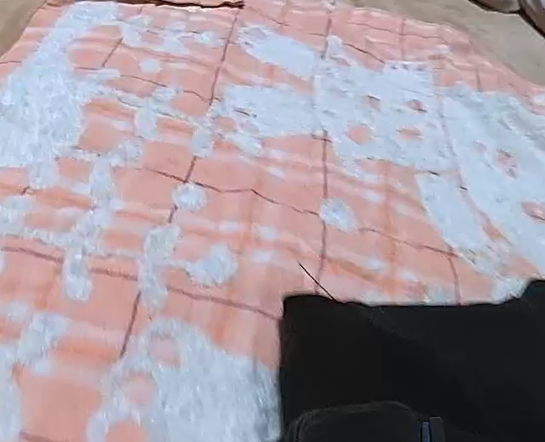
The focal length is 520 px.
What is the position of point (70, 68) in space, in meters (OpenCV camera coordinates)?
(-0.135, -0.101, 0.310)

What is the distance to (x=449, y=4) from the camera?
2.055 ft

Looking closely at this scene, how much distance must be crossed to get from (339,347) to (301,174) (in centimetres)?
12.8

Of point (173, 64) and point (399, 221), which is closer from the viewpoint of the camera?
point (399, 221)

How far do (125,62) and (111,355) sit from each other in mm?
209

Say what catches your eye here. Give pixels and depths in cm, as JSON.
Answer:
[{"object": "black garment", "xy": [494, 398], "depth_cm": 19.9}, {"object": "peach blanket", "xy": [116, 197], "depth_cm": 25.0}, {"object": "fleecy blanket", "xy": [158, 181], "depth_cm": 26.5}]

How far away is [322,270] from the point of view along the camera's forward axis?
25.1 centimetres

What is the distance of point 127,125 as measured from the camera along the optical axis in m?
0.287

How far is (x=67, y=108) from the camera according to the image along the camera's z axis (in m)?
0.284

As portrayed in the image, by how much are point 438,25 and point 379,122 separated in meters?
0.227

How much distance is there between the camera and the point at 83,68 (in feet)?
1.029

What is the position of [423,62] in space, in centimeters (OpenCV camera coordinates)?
(13.1, -15.0, 44.8)

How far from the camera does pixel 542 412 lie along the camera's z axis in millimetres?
202

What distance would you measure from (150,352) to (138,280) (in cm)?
3.5

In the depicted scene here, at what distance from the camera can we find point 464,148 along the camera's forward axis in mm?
370

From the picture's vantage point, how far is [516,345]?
227 mm

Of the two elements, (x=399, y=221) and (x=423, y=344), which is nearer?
(x=423, y=344)

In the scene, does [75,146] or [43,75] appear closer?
[75,146]
